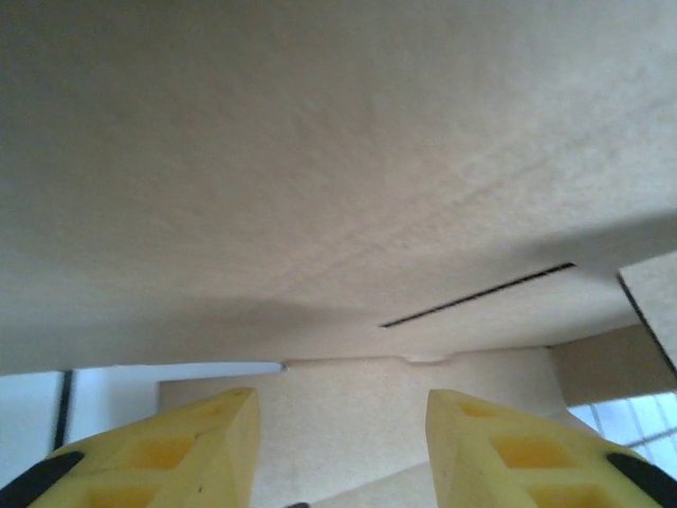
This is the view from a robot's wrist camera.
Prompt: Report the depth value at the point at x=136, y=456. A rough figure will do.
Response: roughly 7 cm

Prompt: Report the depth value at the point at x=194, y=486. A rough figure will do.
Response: roughly 6 cm

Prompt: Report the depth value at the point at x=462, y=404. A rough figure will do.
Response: roughly 8 cm

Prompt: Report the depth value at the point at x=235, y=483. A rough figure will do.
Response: roughly 7 cm

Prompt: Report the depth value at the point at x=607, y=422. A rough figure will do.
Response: roughly 37 cm

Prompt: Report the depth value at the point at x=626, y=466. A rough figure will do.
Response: roughly 6 cm

